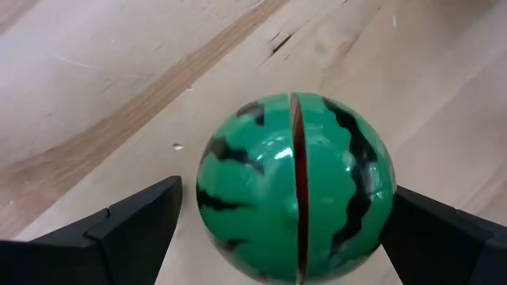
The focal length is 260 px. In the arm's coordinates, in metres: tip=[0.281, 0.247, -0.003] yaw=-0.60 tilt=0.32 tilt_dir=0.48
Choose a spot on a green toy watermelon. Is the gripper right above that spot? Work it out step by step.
Green toy watermelon: pixel (296, 183)
Going straight down, the gripper lands at: (278, 189)
Gap right in the image: about -0.005 m (measured parallel to the ground, though from here the point appears right of the landing spot)
Gap up in the image: about 0.011 m
Image right, in the arm's axes = (cos(yaw), sin(yaw)) = (cos(-0.60), sin(-0.60)) = (0.825, -0.565)
Image up, in the arm's axes = (-sin(yaw), cos(yaw)) = (0.565, 0.825)
Move = gap right * image right + gap up * image up = -0.005 * (0.825, -0.565) + 0.011 * (0.565, 0.825) = (0.002, 0.012) m
New position = tip + move = (0.281, 0.247) + (0.002, 0.012) = (0.283, 0.259) m
Distance to move = sqrt(0.002^2 + 0.012^2) = 0.012 m
Lined up (within 0.02 m)? 0.012 < 0.02, so yes
